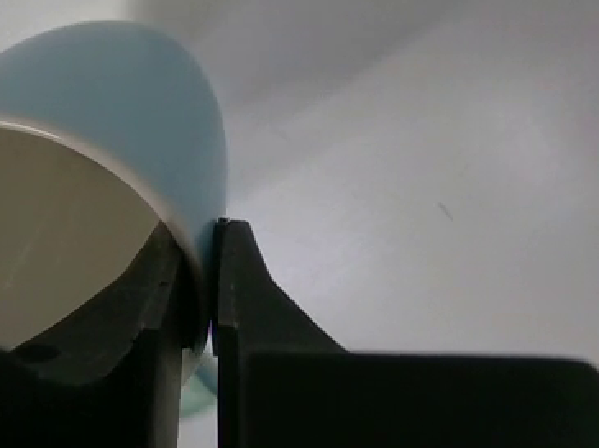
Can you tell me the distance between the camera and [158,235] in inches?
5.04

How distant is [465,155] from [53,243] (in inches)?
7.05

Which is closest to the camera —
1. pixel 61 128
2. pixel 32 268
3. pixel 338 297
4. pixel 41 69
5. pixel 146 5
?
pixel 61 128

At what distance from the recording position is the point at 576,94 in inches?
10.68

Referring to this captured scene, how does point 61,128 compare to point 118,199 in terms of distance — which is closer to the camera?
point 61,128

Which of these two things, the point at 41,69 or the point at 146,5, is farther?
the point at 146,5

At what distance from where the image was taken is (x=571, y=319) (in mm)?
319

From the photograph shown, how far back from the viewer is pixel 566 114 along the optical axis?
10.83 inches

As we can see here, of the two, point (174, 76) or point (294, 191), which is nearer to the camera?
point (174, 76)

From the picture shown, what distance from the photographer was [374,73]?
0.878 feet

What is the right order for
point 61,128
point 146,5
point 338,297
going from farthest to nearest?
point 338,297 → point 146,5 → point 61,128

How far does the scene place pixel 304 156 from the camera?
0.285 meters

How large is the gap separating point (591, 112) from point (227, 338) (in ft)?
0.787

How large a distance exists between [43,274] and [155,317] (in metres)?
0.099

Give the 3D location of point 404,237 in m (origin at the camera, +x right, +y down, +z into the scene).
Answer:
(0.047, 0.005, 0.302)

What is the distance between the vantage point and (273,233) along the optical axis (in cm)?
30.2

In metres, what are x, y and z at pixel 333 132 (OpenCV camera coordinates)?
(0.014, -0.040, 0.280)

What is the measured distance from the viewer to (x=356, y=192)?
292 mm

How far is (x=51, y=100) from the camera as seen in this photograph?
0.400 ft

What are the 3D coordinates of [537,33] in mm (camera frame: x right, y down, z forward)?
(95, -76, 260)

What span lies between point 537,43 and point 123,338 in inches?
9.17

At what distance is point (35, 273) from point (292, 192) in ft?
0.464
